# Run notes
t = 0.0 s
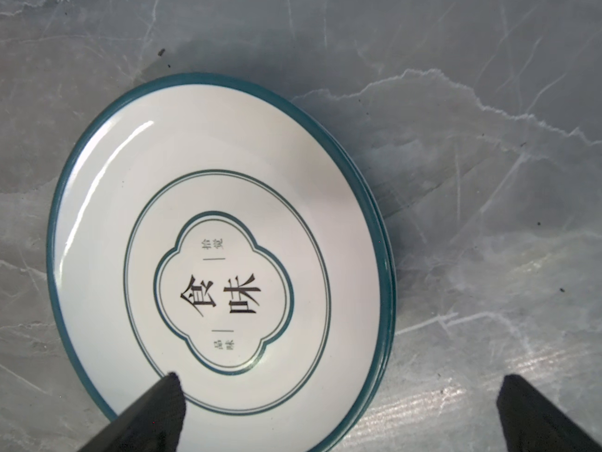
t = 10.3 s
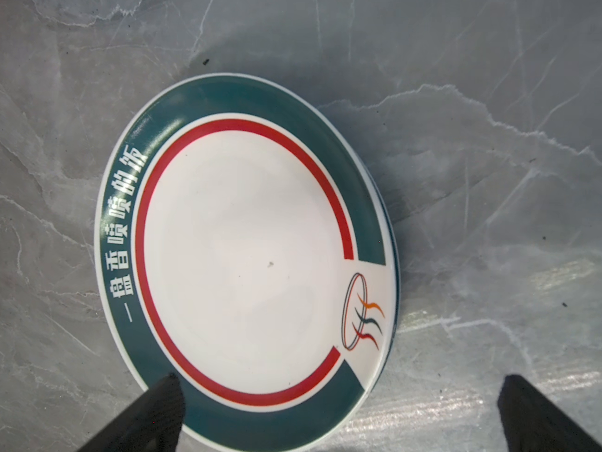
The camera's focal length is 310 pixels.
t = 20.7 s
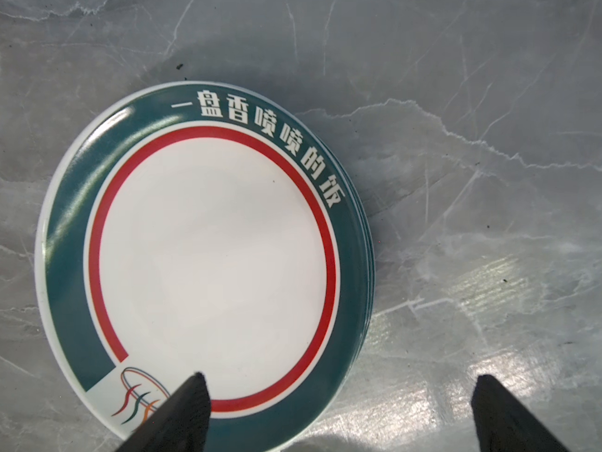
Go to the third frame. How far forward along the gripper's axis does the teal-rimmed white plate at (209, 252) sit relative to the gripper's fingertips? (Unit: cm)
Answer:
9.1
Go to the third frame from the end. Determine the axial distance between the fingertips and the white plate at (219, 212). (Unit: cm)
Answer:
7.5
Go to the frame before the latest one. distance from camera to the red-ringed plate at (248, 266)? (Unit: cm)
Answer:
17.4
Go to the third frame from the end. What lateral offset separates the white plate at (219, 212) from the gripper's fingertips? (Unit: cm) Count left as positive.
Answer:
5.9
